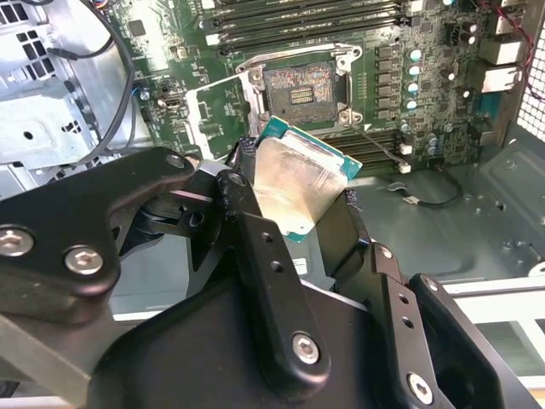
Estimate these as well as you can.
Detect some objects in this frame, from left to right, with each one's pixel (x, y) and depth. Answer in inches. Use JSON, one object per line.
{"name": "black cable", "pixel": [58, 52], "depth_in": 10.9}
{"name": "black cable", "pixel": [125, 149], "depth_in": 13.3}
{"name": "green motherboard", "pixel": [210, 73], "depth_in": 11.1}
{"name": "black RAM slot", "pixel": [243, 43], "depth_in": 10.4}
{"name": "black RAM slot", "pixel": [301, 16], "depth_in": 10.0}
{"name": "metal CPU socket", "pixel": [306, 93], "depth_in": 11.2}
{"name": "black RAM slot", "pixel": [322, 23], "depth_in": 10.1}
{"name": "black RAM slot", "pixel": [350, 151], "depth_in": 12.5}
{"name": "black RAM slot", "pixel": [356, 139], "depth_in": 12.2}
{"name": "black RAM slot", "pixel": [359, 152], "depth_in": 12.6}
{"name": "black RAM slot", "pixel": [366, 158], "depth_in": 12.7}
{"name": "black RAM slot", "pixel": [382, 164], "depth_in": 12.8}
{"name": "black RAM slot", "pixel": [389, 143], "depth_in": 12.2}
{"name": "black cable", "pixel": [400, 187], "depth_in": 12.3}
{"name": "red cable", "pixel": [526, 66], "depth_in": 9.5}

